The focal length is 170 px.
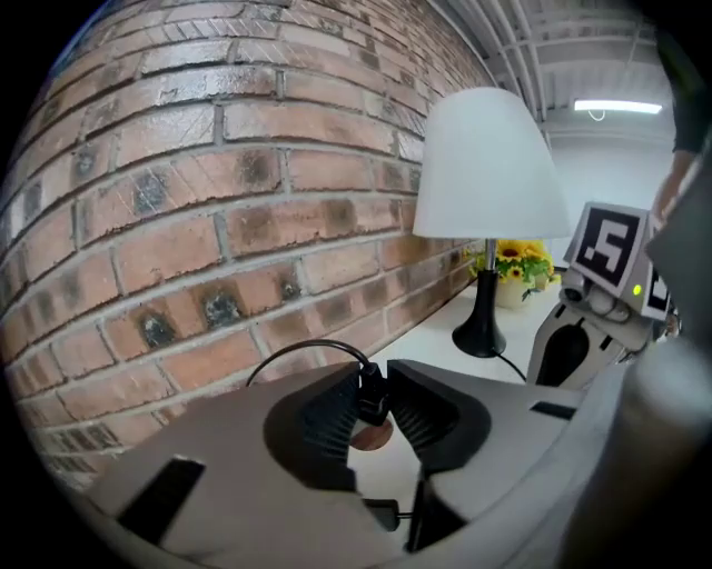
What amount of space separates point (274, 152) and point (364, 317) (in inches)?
9.44

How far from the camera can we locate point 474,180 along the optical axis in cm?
12.5

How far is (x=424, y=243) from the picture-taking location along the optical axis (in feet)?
1.024

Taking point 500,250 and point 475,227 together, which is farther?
point 500,250

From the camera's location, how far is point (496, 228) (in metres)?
0.118

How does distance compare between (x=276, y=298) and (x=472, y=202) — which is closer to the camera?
(x=472, y=202)

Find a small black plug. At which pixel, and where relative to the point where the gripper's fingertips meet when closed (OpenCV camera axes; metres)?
(368, 392), offset (-0.008, 0.021, -0.014)

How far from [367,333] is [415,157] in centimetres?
32.1

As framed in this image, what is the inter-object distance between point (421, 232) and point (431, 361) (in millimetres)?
194

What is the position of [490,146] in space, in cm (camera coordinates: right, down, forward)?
(11.3, -12.4, 11.0)

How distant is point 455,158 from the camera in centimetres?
13.2

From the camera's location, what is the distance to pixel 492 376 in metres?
0.184

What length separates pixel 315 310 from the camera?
200 millimetres

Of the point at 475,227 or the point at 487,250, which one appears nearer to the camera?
the point at 475,227

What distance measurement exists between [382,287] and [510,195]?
20.2 cm

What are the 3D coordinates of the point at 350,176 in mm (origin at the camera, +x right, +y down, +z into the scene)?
(-22, -132, 195)

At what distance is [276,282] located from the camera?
0.166m

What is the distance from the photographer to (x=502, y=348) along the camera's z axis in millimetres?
219
